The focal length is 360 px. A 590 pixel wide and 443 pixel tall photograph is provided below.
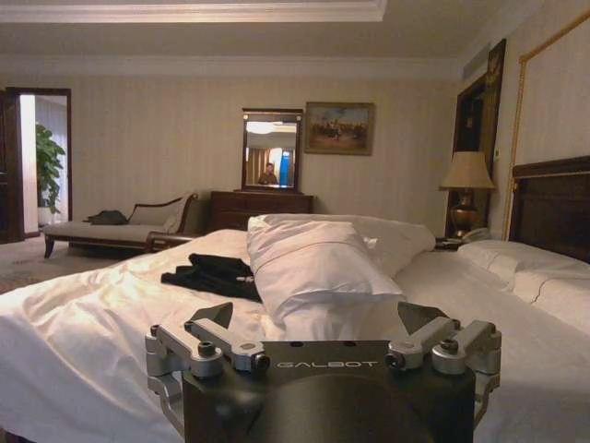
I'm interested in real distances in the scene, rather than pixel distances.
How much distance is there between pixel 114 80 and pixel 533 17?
4.308m

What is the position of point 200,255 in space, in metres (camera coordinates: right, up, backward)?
(-0.339, -0.106, -1.285)

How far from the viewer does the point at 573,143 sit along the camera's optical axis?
1930mm

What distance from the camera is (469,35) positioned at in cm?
336.6

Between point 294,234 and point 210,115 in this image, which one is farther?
point 210,115

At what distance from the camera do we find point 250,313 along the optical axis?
99.2 cm

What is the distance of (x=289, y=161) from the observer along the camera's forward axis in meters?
4.253

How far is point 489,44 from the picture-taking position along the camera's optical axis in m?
3.168

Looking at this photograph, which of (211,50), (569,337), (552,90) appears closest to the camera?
(569,337)

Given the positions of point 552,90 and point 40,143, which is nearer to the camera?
point 552,90

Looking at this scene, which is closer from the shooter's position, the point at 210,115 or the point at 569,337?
the point at 569,337

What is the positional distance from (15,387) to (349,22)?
3.423 m

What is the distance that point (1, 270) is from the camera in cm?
341.0

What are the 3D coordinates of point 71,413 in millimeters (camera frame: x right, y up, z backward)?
(-509, -425, -813)

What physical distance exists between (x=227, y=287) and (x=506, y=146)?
99.82 inches

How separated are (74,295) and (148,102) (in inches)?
154.15

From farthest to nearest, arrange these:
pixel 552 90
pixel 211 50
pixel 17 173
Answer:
pixel 17 173
pixel 211 50
pixel 552 90

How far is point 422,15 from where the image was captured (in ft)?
9.969

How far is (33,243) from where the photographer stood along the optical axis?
15.339 ft

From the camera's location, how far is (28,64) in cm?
448.1

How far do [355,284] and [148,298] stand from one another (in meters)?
0.579

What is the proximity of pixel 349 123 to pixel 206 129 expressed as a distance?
1.706 m

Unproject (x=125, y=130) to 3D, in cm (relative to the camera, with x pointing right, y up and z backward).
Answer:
(-209.9, 116.4, -444.4)
